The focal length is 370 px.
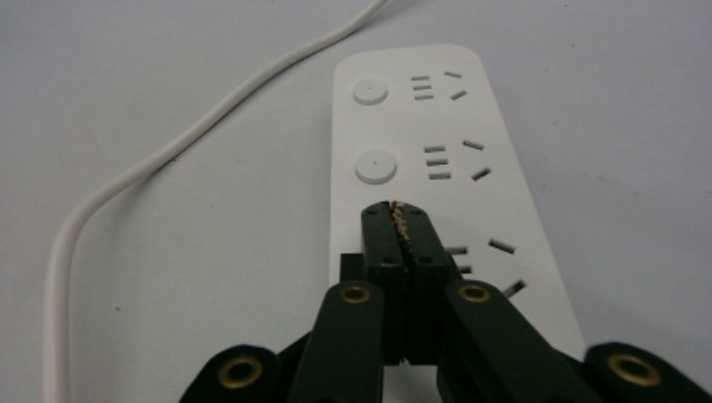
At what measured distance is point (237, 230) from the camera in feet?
0.52

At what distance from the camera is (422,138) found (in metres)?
0.14

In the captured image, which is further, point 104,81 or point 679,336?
point 104,81

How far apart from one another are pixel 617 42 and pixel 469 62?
11.4 centimetres

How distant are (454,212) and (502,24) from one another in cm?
17.1

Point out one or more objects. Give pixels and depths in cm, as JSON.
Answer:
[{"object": "strip", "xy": [437, 126], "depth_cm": 14.1}]

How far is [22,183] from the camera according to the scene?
189 millimetres

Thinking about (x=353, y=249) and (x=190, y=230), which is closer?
(x=353, y=249)

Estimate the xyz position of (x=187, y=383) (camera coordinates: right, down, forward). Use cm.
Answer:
(-5.8, 6.3, 12.5)

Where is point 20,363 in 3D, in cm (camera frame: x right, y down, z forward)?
(-12.4, 6.0, 13.5)

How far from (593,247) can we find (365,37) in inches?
6.97

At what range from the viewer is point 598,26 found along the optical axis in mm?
219

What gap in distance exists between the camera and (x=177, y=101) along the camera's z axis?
0.22 metres

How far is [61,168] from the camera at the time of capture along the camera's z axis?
19.3 cm

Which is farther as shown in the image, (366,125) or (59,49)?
(59,49)

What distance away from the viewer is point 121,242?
0.530ft

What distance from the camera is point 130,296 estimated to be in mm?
146

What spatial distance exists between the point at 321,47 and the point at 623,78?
17.0 centimetres
